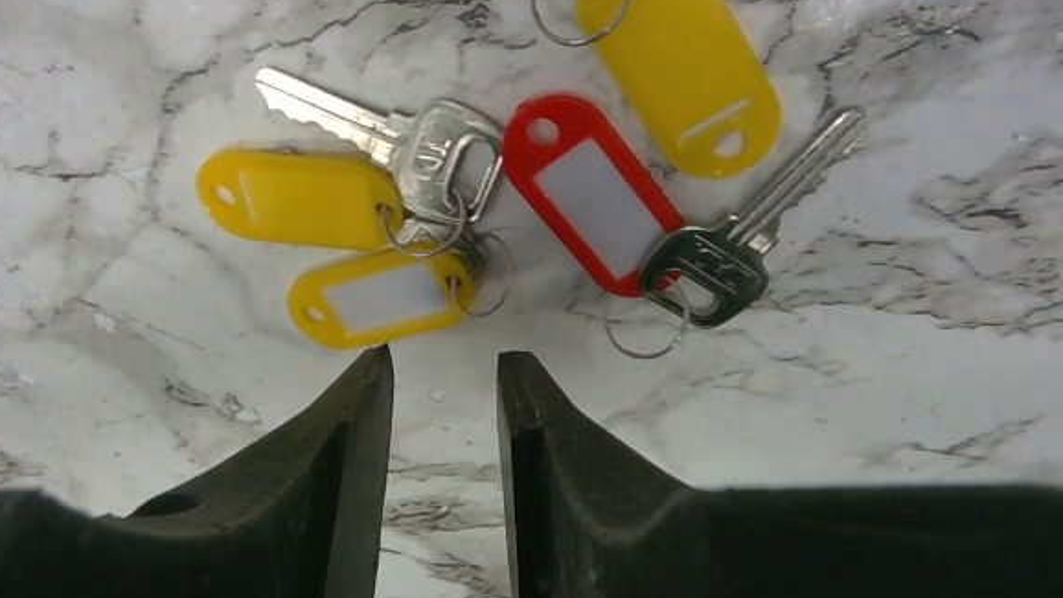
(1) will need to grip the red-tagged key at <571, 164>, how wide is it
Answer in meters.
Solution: about 0.022 m
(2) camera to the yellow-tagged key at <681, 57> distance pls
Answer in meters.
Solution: about 0.127 m
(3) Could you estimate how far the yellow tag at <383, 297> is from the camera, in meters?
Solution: about 0.169 m
